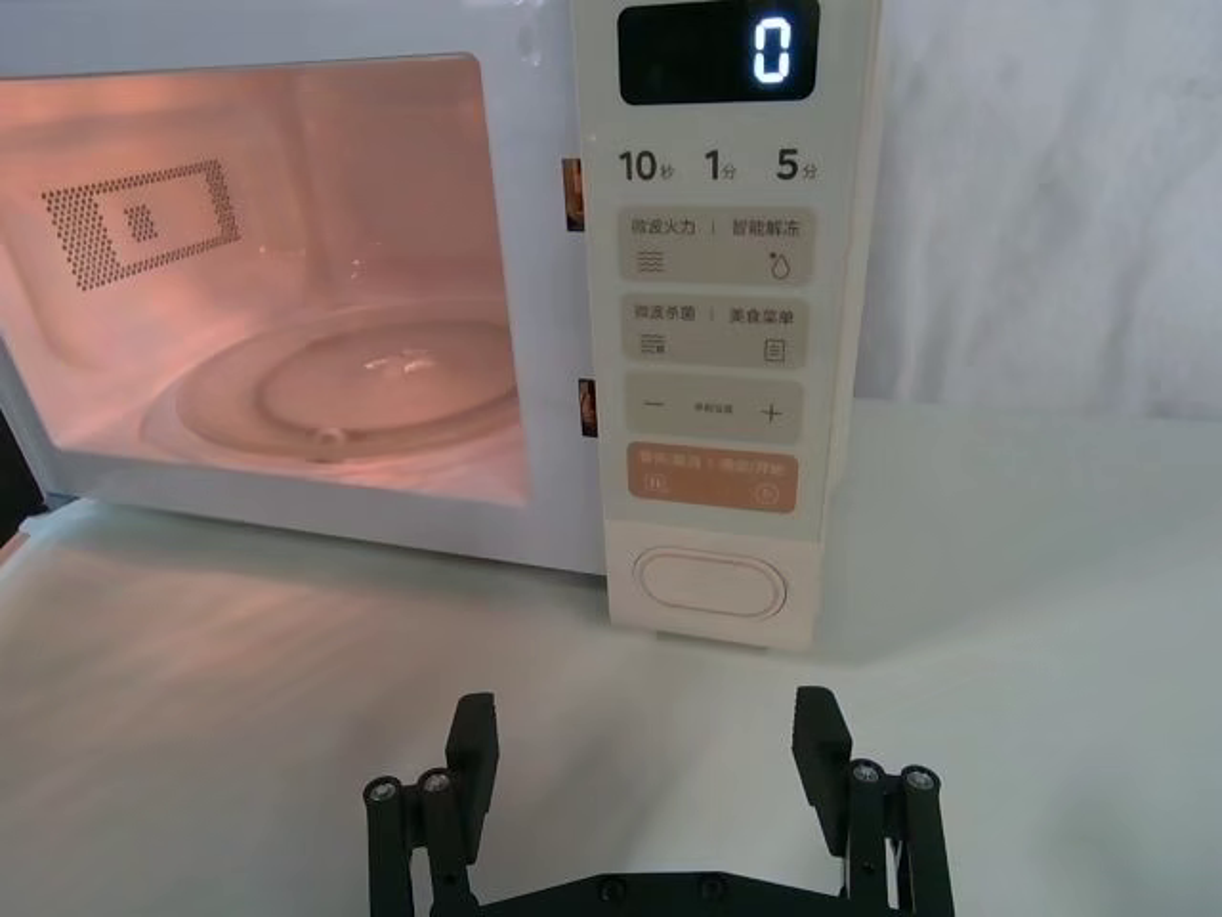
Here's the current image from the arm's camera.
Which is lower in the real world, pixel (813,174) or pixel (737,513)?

pixel (737,513)

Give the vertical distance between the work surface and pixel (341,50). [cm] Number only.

22.2

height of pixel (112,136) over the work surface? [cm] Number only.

18.6

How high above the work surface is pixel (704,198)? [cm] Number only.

18.0

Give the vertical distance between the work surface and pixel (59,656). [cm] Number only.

0.0

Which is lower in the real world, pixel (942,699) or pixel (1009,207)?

pixel (942,699)

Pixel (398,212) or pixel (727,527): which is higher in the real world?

pixel (398,212)

